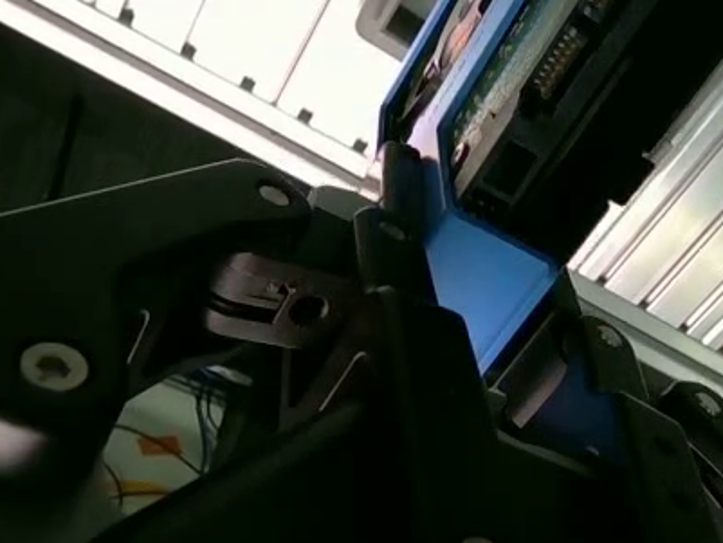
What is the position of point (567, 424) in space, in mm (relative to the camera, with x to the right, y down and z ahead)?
(33, 24, 111)

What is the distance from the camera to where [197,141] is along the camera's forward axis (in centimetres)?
133.5

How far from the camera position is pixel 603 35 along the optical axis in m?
0.118

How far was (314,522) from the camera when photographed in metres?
0.070

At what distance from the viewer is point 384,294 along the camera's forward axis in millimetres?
97

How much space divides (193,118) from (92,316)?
1.332 ft

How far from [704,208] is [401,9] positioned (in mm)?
245

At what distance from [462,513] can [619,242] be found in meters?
0.453

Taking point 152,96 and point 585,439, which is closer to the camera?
point 585,439

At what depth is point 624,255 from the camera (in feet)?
1.616

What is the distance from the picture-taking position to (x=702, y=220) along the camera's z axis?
0.475 meters

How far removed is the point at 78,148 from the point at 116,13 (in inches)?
39.66

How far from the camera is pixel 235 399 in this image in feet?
4.520

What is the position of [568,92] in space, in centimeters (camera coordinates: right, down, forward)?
(3.7, -3.1, 12.3)

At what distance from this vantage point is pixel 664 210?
473 mm

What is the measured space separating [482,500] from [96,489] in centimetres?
4.0

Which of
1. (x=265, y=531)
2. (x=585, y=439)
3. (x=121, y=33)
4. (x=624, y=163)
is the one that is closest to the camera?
(x=265, y=531)

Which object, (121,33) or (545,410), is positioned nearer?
(545,410)

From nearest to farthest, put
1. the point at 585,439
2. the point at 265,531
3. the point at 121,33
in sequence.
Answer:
the point at 265,531 → the point at 585,439 → the point at 121,33

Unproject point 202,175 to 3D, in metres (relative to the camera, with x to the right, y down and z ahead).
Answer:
(-0.024, -0.014, 0.109)

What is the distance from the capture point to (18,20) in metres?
0.439

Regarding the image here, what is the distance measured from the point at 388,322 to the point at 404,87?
0.555 ft
